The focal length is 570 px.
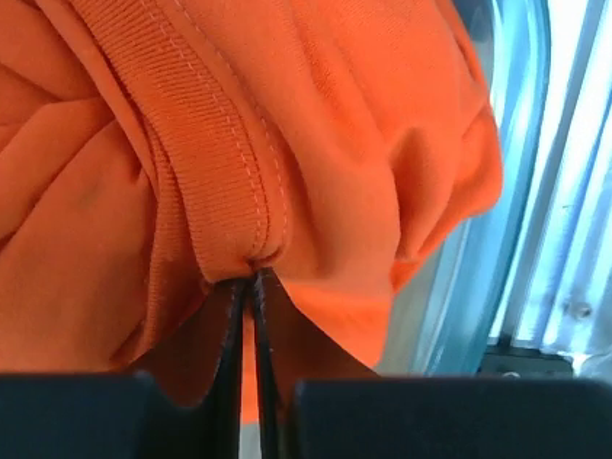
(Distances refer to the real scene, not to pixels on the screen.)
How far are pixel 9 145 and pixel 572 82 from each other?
0.24m

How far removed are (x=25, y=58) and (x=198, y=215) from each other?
50mm

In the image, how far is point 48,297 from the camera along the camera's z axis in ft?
0.38

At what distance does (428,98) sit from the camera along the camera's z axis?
13.8 centimetres

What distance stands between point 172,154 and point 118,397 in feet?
0.28

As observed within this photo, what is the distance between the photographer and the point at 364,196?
128 mm

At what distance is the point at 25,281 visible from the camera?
115mm

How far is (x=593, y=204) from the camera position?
0.28m

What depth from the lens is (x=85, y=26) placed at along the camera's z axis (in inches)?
4.33

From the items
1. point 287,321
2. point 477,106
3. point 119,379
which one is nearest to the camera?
point 119,379

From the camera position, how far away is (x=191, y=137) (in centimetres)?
11.3

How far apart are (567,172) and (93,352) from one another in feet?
0.78

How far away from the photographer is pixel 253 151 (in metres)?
0.12

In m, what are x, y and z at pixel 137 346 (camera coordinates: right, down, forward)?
(-0.039, 0.027, 0.128)

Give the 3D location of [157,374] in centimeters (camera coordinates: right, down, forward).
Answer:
(-2.1, 2.1, 8.0)

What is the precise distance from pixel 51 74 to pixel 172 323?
0.201 ft

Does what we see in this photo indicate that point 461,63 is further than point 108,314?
Yes

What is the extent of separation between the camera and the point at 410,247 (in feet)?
0.53

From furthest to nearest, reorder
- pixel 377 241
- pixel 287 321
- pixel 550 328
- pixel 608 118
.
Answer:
pixel 550 328 > pixel 608 118 > pixel 377 241 > pixel 287 321

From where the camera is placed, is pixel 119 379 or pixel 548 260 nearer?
pixel 119 379

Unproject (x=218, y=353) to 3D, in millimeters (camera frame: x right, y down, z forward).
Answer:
(-14, 20, 89)

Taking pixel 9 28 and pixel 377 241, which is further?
pixel 377 241

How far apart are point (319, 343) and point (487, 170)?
0.305ft
